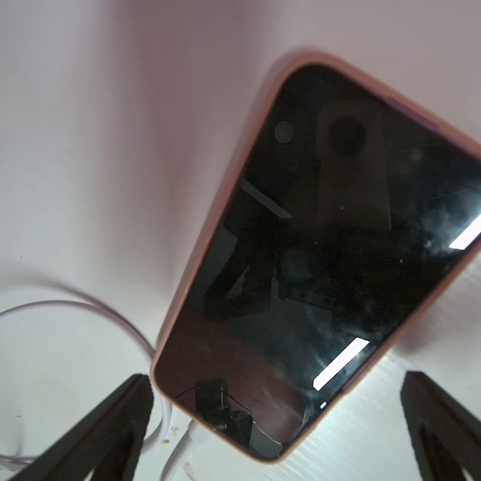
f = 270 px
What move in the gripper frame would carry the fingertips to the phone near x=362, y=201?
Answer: 0.027 metres right, then 0.059 metres up, then 0.018 metres forward
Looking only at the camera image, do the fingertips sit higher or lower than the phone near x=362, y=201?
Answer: lower
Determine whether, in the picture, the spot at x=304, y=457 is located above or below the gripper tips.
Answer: below
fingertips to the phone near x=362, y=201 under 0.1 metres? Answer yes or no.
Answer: yes
